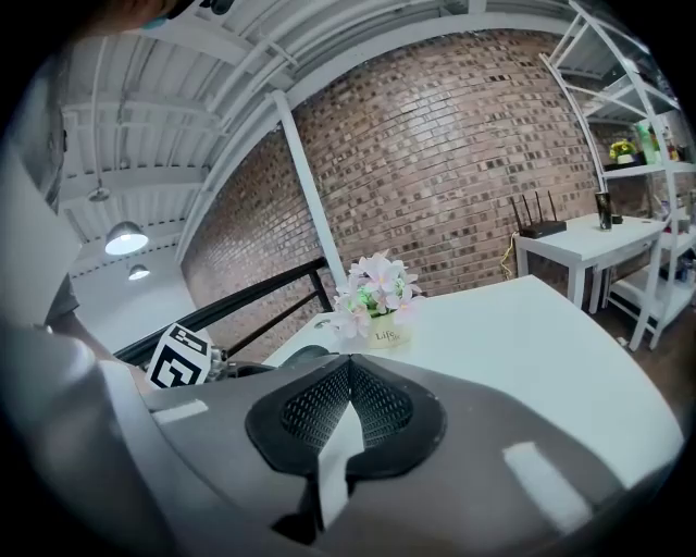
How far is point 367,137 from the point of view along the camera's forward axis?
93.7 cm

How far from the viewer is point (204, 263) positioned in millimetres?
2580

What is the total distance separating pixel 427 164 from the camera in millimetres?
851

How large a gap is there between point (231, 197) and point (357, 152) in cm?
170.5

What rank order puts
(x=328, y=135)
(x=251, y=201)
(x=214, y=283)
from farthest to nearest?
(x=214, y=283) > (x=251, y=201) > (x=328, y=135)

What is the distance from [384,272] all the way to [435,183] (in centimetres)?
93.5

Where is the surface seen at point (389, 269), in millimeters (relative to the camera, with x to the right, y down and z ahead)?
(73, -11, 292)

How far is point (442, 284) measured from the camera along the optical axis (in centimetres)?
103.7

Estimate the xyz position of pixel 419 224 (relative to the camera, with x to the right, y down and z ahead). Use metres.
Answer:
(0.451, -0.328, 0.994)

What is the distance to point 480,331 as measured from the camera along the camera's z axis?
0.274 m

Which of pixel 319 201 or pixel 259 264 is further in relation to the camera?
pixel 259 264

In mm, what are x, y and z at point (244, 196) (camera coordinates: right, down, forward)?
(-1206, -904, 1587)

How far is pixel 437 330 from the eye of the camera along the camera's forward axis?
33.8cm

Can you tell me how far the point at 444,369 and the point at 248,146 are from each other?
7.531ft

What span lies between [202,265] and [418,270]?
3.783 m

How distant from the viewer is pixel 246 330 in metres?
2.495

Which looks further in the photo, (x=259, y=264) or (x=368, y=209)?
(x=259, y=264)

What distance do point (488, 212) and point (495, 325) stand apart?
2.931 ft

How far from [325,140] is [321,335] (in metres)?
1.354

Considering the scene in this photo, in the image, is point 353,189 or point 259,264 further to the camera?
point 259,264

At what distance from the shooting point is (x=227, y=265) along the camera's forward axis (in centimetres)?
215.0

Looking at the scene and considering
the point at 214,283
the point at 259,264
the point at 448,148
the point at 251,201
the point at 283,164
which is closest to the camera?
the point at 448,148

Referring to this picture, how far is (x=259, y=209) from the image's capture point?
1.536 meters
